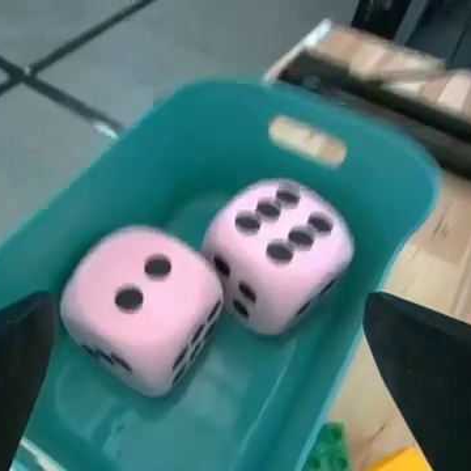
If the camera had to face the dice at [141, 308] squarely, which way would it rotate, left or right?
A) left
B) right
A

To tow the tub at [346, 131] further from the centre of the photo, which side of it should the rope be tied to, left or right?
A) right
B) left
A

